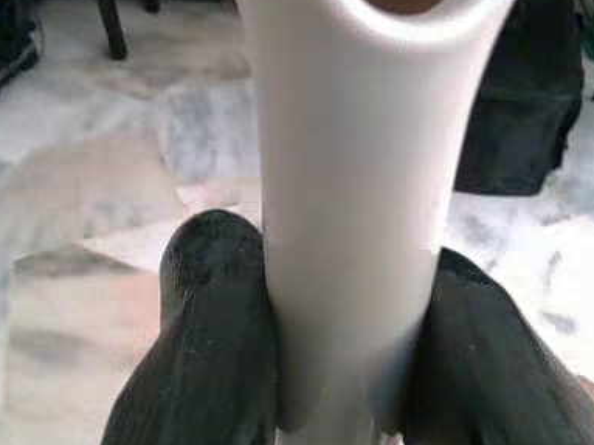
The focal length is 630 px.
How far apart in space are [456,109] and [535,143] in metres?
1.048

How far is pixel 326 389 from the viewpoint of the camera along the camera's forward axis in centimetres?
7.9

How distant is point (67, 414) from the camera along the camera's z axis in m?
0.850

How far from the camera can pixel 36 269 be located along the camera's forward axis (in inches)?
40.24

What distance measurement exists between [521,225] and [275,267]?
1069 millimetres

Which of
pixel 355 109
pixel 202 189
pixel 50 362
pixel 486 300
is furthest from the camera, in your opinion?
pixel 202 189

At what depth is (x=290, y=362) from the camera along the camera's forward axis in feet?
0.256

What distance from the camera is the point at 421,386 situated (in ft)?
0.259

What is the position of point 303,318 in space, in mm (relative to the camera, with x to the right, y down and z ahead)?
(1, 11, 73)

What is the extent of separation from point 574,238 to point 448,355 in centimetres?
107.4

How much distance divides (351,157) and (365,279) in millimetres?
14

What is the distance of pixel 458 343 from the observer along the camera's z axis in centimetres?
7.2

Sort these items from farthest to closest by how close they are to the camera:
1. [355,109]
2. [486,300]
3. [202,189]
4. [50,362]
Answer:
[202,189], [50,362], [486,300], [355,109]

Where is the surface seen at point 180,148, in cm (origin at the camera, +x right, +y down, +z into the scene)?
(-22.7, -14.6, 123.1)

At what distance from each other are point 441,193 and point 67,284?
3.320 feet

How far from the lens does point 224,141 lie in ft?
4.067

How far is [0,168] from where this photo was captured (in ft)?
3.926

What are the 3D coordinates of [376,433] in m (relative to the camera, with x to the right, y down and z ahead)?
(0.011, 0.029, 0.087)

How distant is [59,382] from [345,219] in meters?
0.914

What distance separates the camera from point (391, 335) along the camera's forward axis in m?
0.074

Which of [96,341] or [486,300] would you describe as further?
[96,341]

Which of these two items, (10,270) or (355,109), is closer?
(355,109)

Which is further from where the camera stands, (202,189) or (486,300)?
(202,189)
